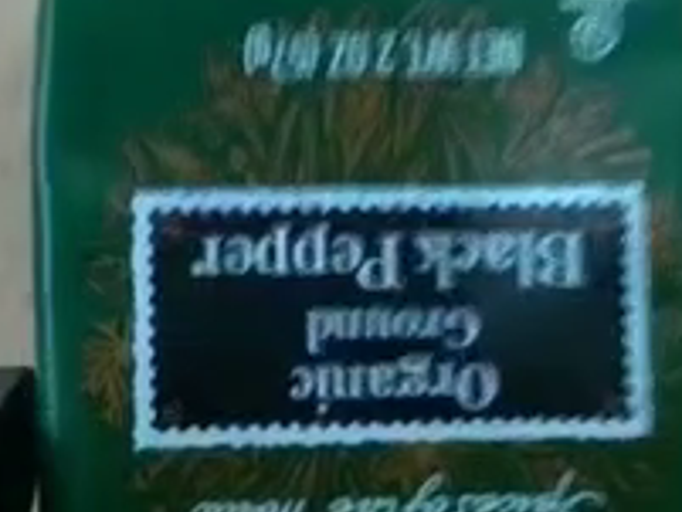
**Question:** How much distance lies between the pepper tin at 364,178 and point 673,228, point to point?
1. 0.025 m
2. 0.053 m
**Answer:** 1

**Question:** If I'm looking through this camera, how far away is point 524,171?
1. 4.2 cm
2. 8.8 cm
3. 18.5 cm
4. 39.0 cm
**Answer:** 2

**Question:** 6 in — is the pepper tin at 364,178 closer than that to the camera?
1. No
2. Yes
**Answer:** 2

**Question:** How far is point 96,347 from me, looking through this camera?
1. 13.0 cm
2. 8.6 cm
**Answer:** 2

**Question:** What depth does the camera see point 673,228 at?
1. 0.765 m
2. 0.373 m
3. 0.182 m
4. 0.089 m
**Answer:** 4

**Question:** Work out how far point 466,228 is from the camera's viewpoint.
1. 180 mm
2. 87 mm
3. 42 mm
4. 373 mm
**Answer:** 2

